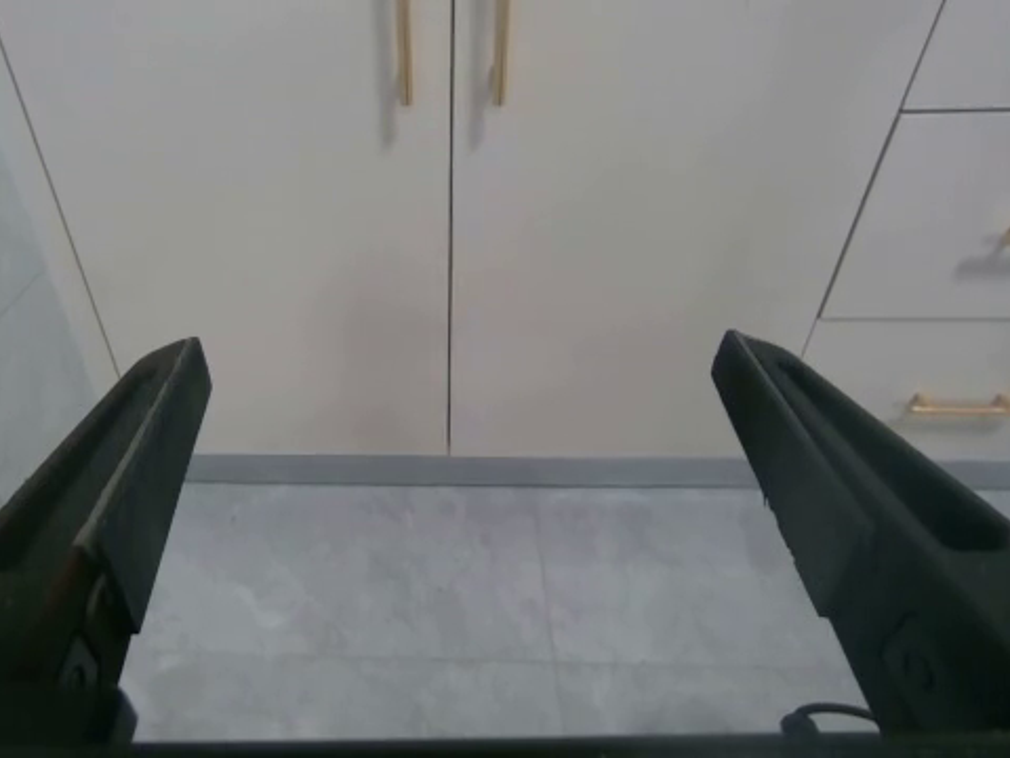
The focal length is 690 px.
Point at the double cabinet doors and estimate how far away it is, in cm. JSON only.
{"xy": [289, 251], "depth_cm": 74.0}
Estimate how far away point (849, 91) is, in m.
0.608
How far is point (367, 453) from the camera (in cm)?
93.7
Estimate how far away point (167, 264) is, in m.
0.758
